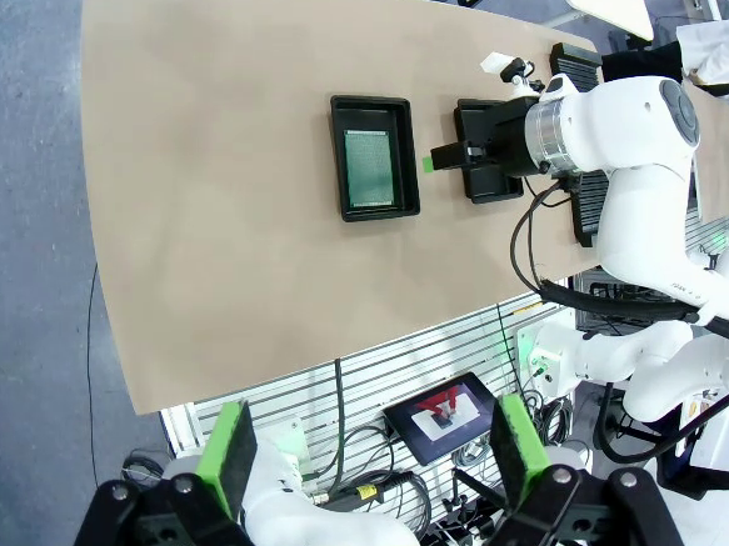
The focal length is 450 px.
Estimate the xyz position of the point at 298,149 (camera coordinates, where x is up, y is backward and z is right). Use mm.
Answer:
(184, -650, -98)

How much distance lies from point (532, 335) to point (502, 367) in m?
0.114

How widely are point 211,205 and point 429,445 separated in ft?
1.942

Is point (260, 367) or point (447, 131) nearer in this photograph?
point (260, 367)

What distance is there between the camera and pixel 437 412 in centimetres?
88.1

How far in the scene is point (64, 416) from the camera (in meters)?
1.221

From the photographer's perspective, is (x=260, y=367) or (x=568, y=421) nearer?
(x=260, y=367)

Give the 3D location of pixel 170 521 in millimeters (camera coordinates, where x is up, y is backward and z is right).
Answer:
(-59, -89, -46)

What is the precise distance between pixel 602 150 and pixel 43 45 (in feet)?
5.248

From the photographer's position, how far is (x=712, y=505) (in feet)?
5.780

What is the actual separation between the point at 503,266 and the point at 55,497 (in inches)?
63.73

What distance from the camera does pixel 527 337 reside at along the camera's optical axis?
1072 mm

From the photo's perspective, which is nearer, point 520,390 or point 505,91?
point 505,91

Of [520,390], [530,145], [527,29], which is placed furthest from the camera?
[520,390]

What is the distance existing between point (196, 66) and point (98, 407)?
1.230 m

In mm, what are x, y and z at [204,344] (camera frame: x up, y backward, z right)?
(-97, -582, -217)

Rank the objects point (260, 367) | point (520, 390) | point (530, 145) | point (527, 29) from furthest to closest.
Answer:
point (520, 390) > point (527, 29) > point (260, 367) > point (530, 145)

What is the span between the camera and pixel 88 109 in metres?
0.478

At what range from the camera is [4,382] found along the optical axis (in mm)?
1106

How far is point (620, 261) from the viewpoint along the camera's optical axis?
15.28 inches

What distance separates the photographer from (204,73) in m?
0.564

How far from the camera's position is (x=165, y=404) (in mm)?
551

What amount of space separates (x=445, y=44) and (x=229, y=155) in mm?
502
